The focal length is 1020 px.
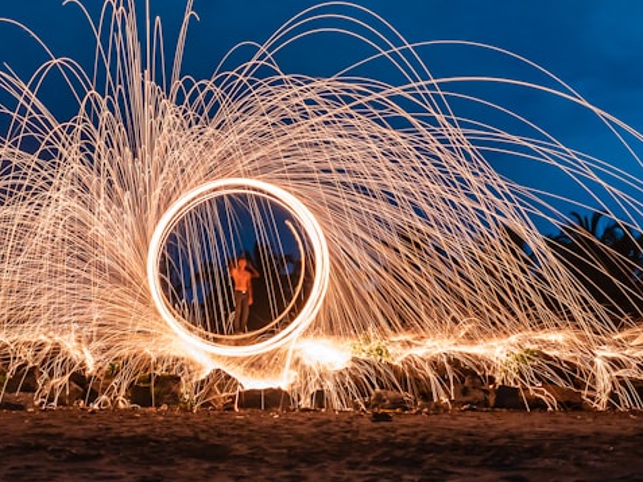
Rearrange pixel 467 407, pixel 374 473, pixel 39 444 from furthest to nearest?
pixel 467 407
pixel 39 444
pixel 374 473

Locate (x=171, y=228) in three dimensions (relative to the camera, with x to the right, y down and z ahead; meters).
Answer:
(-1.59, -0.14, 10.77)

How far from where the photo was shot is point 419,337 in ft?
38.7

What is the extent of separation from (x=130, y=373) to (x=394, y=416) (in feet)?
9.42

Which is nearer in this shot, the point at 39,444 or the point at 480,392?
the point at 39,444

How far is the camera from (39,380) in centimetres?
1015

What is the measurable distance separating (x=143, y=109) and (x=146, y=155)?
50 centimetres

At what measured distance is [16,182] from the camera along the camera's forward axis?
10848mm

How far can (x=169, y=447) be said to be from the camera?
6640 millimetres

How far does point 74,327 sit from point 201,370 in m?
1.53

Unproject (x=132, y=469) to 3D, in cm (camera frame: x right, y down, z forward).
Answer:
(-105, 128, 565)

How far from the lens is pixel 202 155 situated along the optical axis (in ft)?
34.9

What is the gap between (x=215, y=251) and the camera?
453 inches

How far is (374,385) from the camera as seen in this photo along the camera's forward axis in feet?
35.0

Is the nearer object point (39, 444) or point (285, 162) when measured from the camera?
point (39, 444)

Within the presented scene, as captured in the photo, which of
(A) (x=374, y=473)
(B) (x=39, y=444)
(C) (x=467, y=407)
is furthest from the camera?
(C) (x=467, y=407)

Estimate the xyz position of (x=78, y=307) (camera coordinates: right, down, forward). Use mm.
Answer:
(-2601, 717, 10793)

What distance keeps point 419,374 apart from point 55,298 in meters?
3.97

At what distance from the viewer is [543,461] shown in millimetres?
6202

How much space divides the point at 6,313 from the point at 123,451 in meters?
5.37

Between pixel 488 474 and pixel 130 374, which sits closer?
pixel 488 474

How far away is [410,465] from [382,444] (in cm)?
96

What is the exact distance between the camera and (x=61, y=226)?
10.8m
